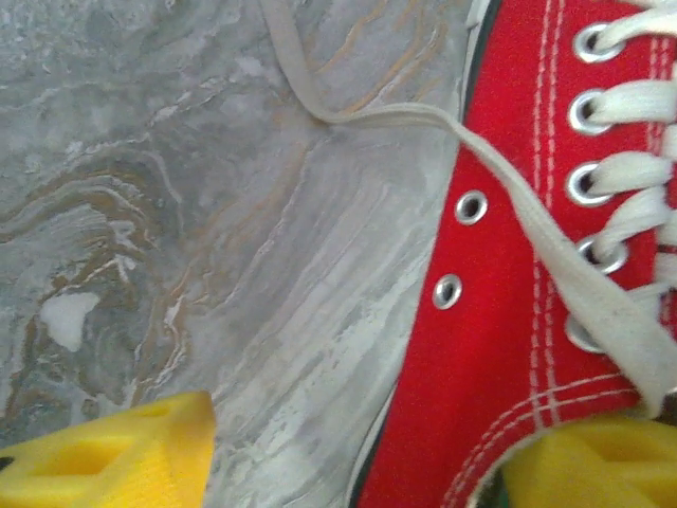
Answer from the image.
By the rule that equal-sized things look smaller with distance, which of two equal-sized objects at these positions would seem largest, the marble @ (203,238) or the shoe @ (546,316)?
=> The shoe
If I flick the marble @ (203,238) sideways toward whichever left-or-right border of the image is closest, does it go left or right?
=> Left
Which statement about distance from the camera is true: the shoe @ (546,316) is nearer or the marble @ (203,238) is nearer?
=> The shoe is nearer
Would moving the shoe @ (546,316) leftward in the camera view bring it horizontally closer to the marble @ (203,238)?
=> Yes
